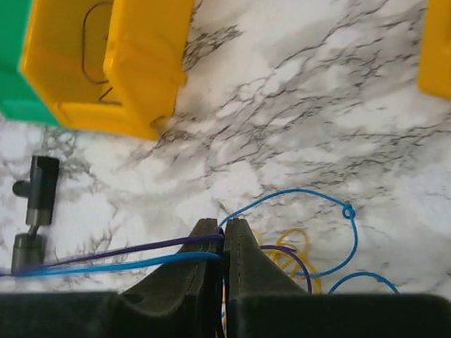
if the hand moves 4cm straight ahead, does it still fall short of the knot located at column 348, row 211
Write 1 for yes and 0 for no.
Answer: 1
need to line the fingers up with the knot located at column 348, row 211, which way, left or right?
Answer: right
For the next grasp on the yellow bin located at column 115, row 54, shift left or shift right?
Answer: left
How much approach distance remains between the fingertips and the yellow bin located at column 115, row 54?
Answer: 14.5cm
